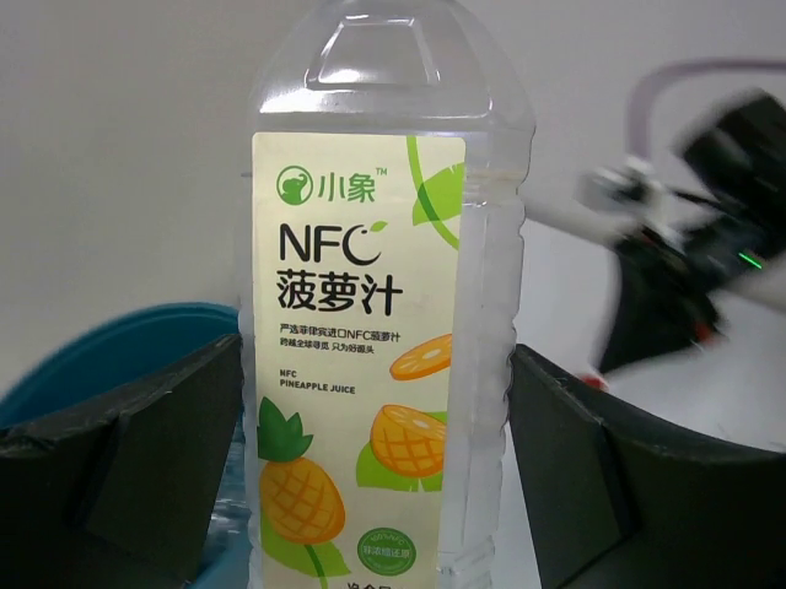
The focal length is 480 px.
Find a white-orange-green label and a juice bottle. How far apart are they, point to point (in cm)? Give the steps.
White-orange-green label: pixel (359, 211), depth: about 11.5 cm
Juice bottle: pixel (391, 123), depth: about 11.7 cm
Gap in the image plane: about 2.3 cm
Depth gap = 11.7 - 11.5 = 0.2 cm
Distance = sqrt(gap in the image plane^2 + depth gap^2) = sqrt(2.3^2 + 0.2^2) = 2.3 cm
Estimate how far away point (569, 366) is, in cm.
63.6
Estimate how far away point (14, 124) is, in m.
0.47
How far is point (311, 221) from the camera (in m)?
0.12
